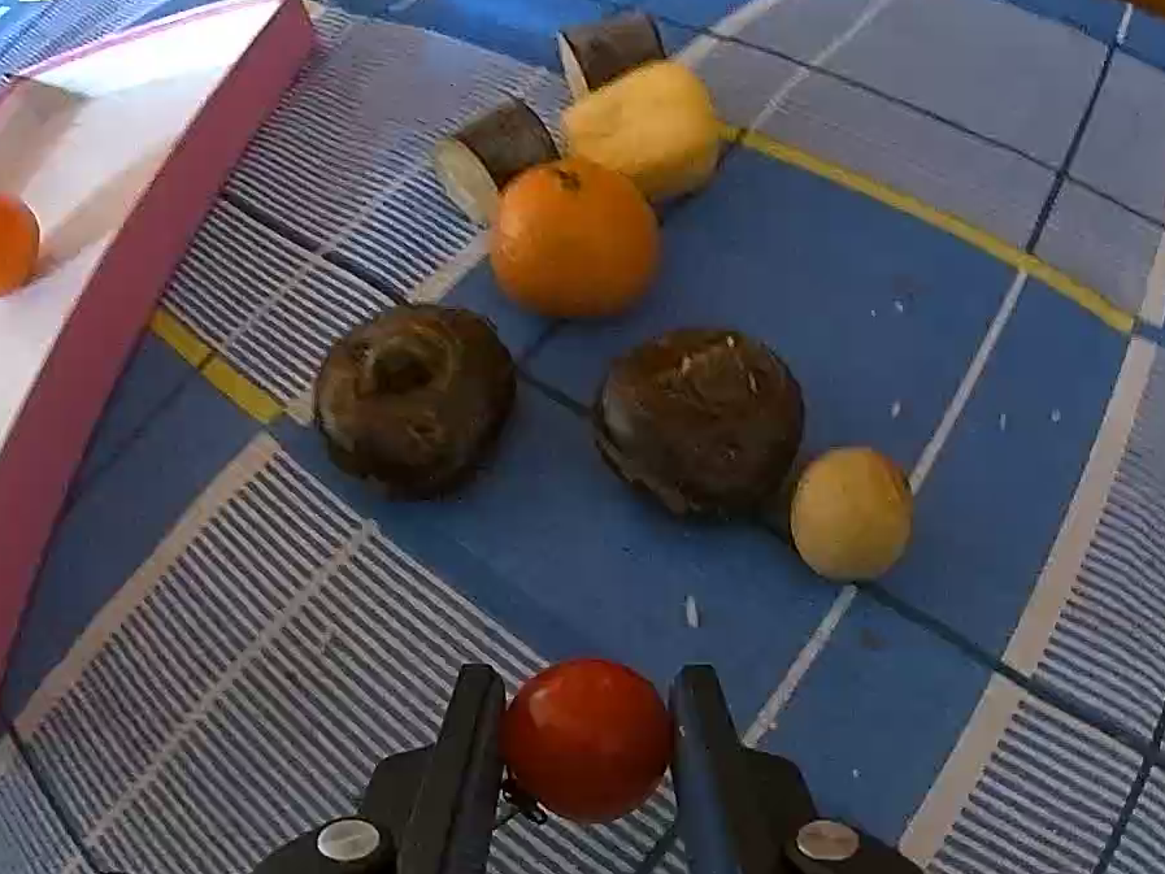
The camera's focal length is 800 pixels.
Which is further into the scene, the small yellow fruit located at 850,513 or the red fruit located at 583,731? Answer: small yellow fruit
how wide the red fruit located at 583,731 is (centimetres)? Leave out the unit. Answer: 2.3
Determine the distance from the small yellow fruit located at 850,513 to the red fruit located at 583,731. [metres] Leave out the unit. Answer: 0.072
